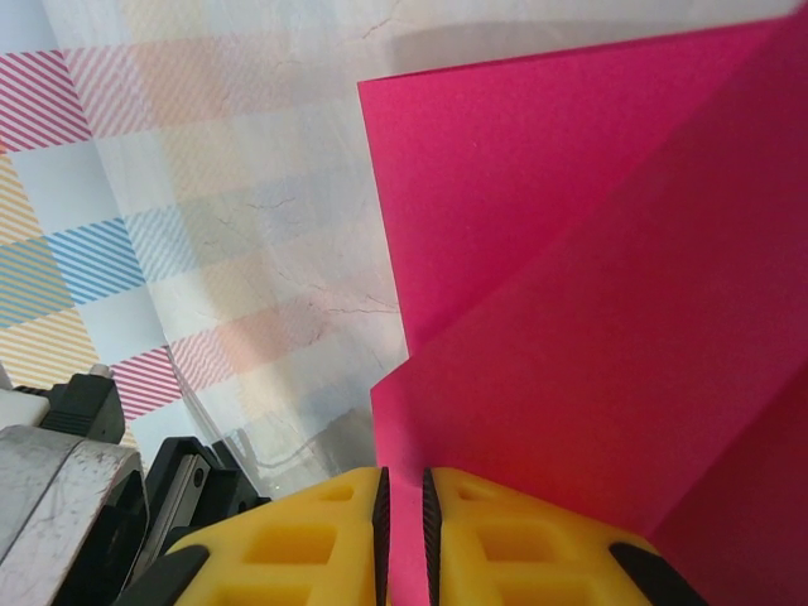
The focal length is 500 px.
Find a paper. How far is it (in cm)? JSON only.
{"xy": [594, 388], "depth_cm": 6.5}
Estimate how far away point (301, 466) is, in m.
0.243
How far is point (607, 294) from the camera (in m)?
0.060
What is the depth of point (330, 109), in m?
0.105
